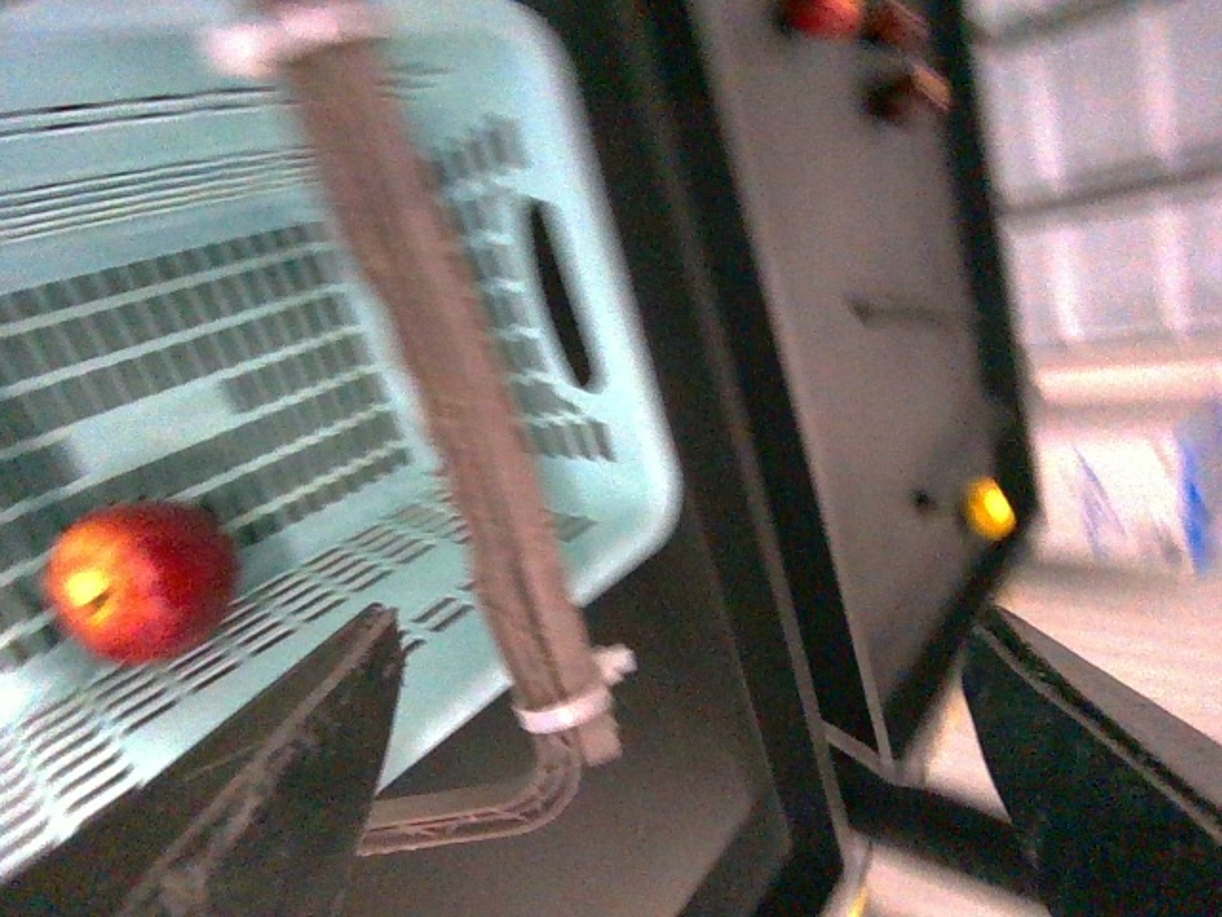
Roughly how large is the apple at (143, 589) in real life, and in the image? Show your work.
True span ≈ 7.9 cm
Endpoints: (130, 505), (155, 659)
Span in the image = √((155 - 130)² + (659 - 505)²) = 156 px
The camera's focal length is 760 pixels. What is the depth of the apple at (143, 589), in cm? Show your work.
Depth = focal length × true span / span in the image = 760 × 7.9 / 156 = 38.5 cm
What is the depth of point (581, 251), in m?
0.409
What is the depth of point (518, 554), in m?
0.219
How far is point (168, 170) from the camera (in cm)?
34.7
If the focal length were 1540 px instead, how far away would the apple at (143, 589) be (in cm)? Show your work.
Depth = focal length × true span / span in the image = 1540 × 7.9 / 156 = 78.0 cm
